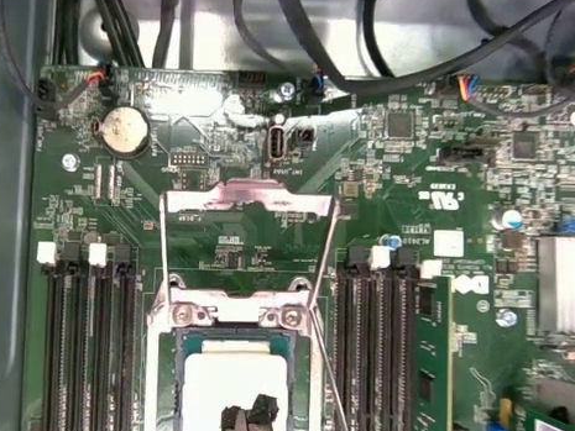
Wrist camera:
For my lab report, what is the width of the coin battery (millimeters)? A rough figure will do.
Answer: 22
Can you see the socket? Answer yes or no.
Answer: yes
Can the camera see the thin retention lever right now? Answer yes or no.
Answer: yes
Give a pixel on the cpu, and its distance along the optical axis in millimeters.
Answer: (231,387), 204 mm
